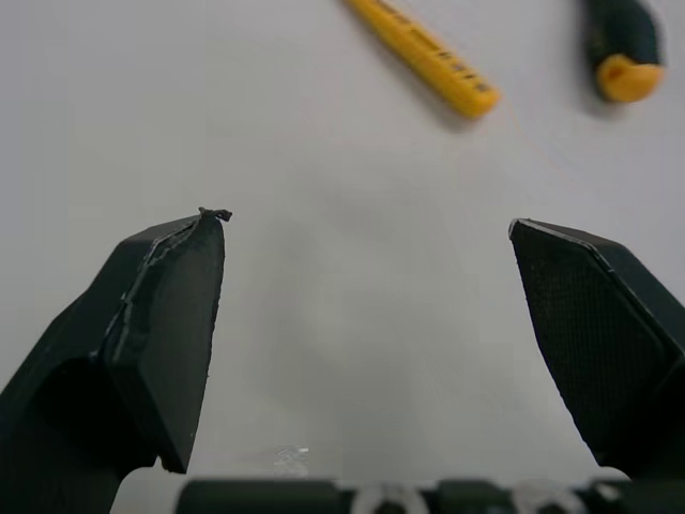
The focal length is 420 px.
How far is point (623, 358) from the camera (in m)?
0.06
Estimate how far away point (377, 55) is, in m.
0.20
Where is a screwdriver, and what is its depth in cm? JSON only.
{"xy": [624, 58], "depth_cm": 18.9}
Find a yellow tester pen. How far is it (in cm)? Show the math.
Position in the image: (465, 90)
Edges: (410, 64), (433, 37)
Span in pixels = √((433 - 410)² + (64 - 37)²) = 35 px
True span ≈ 1.6 cm
Distance from the camera = focal length · true span / span in pixels = 420 · 1.6 / 35 = 19.2 cm
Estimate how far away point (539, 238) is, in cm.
8.5
